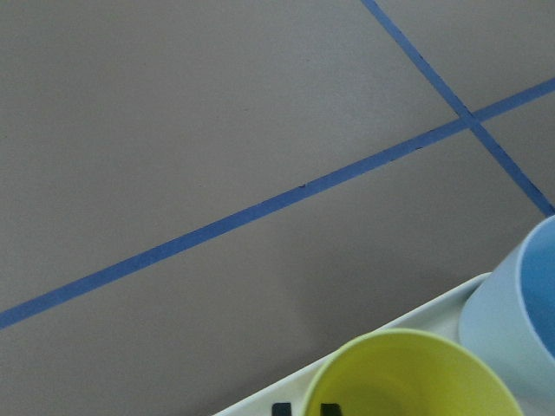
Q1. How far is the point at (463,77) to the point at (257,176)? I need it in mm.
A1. around 179 mm

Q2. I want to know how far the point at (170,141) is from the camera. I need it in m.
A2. around 0.284 m

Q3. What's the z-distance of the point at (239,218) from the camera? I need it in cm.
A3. around 25.8 cm

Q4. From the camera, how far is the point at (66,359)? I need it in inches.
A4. around 8.7 in

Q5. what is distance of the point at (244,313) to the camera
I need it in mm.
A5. around 231 mm

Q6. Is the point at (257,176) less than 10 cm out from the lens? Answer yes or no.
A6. no

